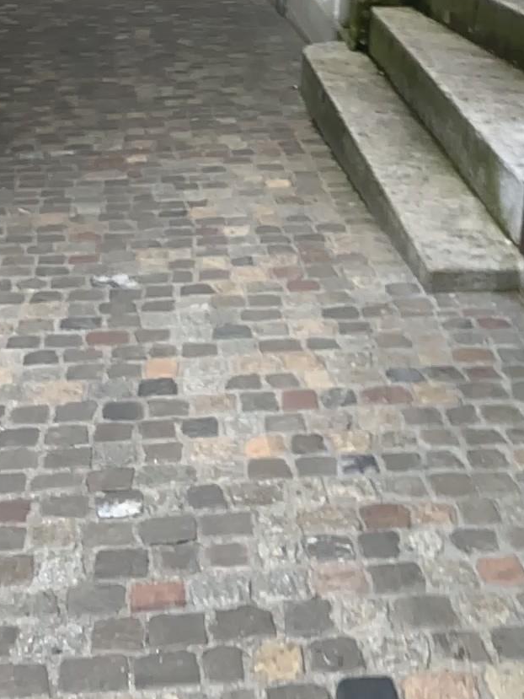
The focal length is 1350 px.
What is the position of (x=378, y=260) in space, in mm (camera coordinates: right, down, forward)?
(333, -256, 3855)

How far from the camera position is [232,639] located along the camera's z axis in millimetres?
2236

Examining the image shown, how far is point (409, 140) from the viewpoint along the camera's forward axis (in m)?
4.81

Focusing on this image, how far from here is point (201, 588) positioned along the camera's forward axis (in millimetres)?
2376

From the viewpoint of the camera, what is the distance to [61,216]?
4326 mm

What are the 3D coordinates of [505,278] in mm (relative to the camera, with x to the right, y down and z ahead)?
(660, -192, 3670)

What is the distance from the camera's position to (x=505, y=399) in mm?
3044

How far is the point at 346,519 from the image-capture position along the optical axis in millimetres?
2578

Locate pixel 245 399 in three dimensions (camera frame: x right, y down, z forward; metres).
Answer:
(-0.04, 0.11, 3.06)

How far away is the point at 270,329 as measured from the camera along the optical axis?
3.42 metres

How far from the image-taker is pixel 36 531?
255 centimetres

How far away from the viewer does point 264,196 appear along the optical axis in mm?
4456
